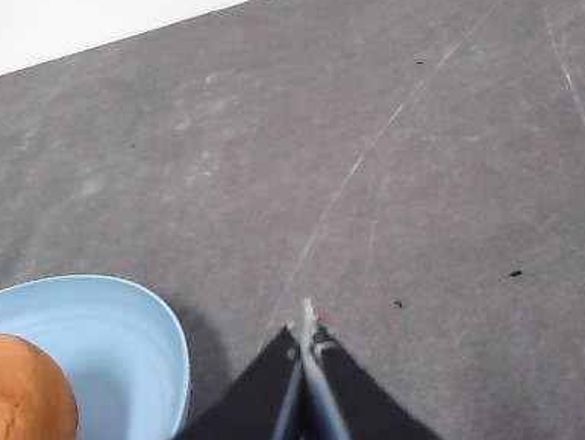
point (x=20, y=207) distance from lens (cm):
49.3
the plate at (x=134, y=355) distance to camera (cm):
32.2
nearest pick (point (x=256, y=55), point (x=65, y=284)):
point (x=65, y=284)
